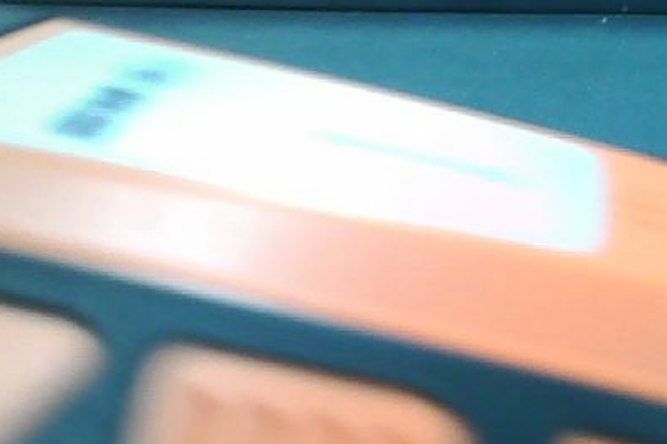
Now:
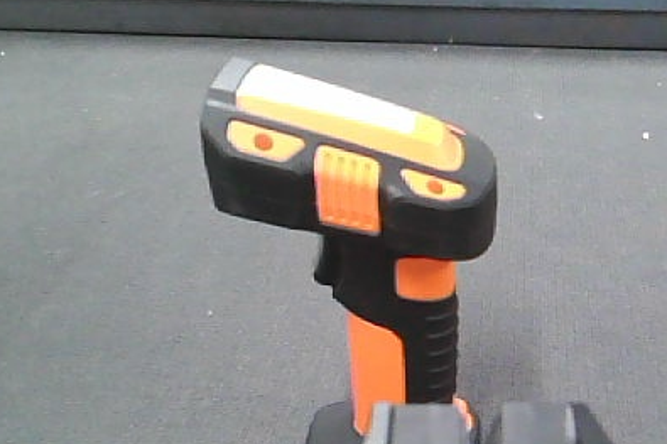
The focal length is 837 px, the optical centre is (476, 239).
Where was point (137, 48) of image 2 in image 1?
[225, 24]
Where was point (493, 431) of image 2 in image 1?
out of view
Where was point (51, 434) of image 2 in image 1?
out of view
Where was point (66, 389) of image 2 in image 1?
out of view
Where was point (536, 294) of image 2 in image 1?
out of view
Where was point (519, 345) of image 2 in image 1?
out of view
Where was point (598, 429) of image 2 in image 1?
out of view
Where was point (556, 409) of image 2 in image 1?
out of view
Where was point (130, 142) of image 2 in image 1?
hidden
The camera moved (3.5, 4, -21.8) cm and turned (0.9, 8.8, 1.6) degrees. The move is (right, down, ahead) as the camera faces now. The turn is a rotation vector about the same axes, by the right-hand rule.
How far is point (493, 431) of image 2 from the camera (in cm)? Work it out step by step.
Same point in image 1: out of view, so can't triangulate
Depth by eye ≈ 10.9 cm
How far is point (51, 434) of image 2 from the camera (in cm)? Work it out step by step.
Same point in image 1: out of view, so can't triangulate
Depth by eye ≈ 39.9 cm
